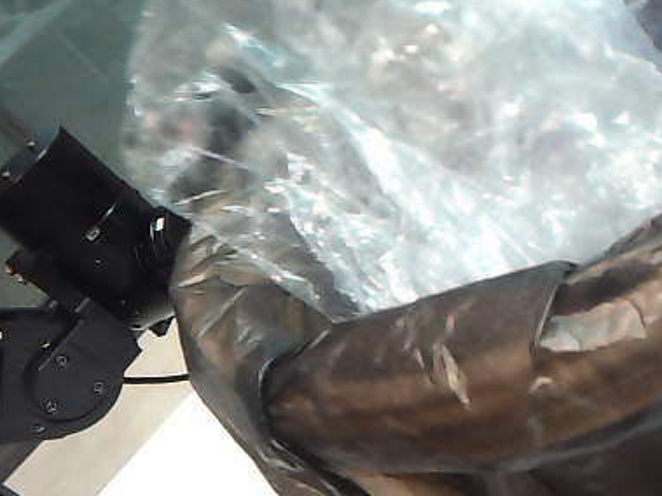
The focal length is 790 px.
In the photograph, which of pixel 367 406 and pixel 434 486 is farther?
pixel 434 486

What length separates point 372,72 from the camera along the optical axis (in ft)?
0.60

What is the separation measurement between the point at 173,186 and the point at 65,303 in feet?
0.77

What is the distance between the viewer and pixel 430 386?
14.9cm

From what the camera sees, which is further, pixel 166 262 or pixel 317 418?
pixel 166 262

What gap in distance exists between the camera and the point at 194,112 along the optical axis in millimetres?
202

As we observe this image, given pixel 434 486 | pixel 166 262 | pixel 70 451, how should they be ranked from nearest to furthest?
pixel 434 486
pixel 166 262
pixel 70 451

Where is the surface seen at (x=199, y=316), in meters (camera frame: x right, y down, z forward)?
(-0.035, 0.018, 0.218)

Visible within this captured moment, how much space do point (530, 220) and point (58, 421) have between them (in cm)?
32.4

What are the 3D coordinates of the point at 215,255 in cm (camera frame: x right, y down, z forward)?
(-3.4, 0.2, 24.1)

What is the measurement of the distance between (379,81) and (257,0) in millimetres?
32

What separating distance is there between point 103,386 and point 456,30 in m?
0.32

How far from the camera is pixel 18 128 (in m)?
2.47

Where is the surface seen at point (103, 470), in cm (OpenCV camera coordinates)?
(-57.4, 56.9, 212.8)

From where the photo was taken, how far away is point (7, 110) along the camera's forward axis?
8.023ft

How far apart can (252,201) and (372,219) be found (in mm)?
34

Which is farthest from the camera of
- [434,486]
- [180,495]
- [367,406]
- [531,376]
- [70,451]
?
[70,451]

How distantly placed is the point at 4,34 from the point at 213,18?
2.47 meters

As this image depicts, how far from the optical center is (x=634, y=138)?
6.56 inches

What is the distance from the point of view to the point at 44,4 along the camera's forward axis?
2.44 metres

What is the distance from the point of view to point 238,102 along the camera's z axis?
20.0 cm

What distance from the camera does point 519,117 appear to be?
17.8cm

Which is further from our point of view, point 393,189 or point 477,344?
point 393,189
